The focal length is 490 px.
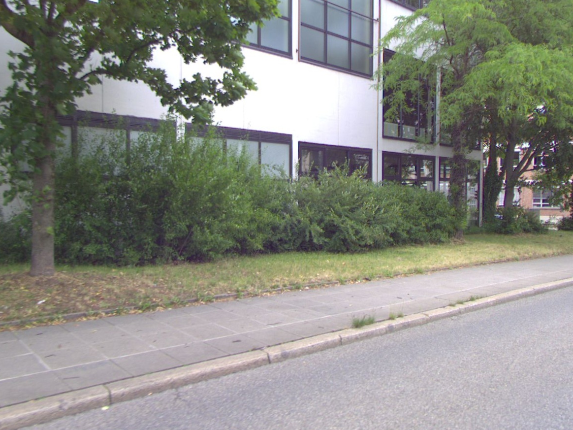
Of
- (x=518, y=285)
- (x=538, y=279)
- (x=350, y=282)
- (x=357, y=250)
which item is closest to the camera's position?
(x=350, y=282)

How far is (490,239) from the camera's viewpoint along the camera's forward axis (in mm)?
18633

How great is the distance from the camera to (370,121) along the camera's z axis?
19450 millimetres

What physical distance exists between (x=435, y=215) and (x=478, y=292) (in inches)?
313

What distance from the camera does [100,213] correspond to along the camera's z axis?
9408 millimetres

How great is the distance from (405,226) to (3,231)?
11.0m

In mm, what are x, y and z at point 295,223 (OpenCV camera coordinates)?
(233, 224, 13936)

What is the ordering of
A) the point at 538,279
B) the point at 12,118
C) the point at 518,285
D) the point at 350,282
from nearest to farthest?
the point at 12,118 < the point at 350,282 < the point at 518,285 < the point at 538,279

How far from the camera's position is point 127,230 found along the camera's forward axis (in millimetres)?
11091

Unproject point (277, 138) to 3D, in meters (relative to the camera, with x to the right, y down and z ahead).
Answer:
(-0.31, -2.41, 16.04)

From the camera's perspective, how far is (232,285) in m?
7.56

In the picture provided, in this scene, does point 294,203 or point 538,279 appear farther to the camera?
point 294,203

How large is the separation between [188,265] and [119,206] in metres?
1.94

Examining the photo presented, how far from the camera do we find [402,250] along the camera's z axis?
1338cm

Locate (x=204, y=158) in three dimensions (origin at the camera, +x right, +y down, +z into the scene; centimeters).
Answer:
(-183, -119, 1070)

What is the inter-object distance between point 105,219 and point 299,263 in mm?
3972

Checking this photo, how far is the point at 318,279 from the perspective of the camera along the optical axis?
8.66m

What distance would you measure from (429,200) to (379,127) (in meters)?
4.74

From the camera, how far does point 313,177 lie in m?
15.2

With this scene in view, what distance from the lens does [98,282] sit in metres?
6.78

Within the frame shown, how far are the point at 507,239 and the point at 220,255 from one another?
1282 cm

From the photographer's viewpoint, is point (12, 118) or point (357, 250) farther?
point (357, 250)
